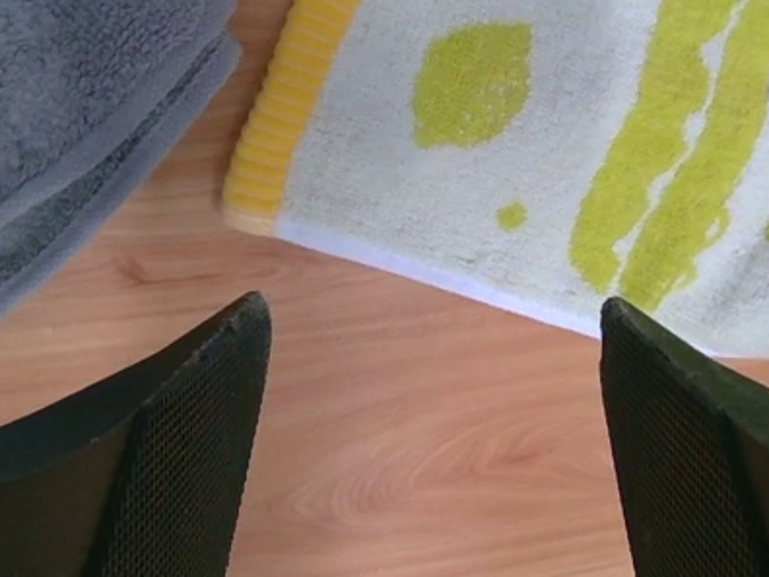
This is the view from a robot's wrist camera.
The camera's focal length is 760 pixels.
To line up with the grey towel located at (18, 43), the gripper must shift left.
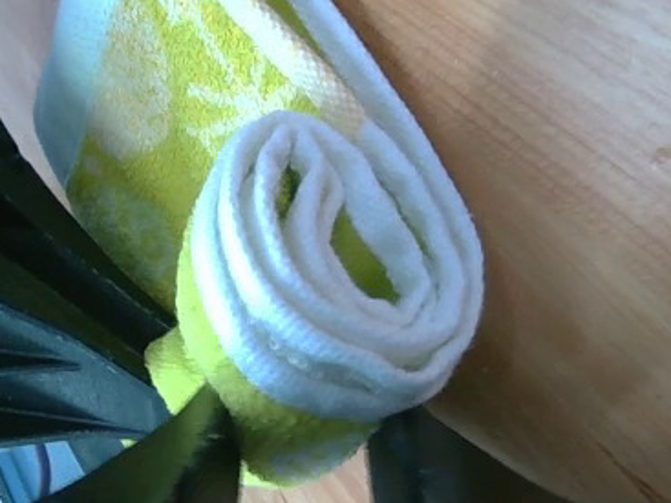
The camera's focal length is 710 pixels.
To line up with the cloth located at (233, 145), the gripper must shift left.
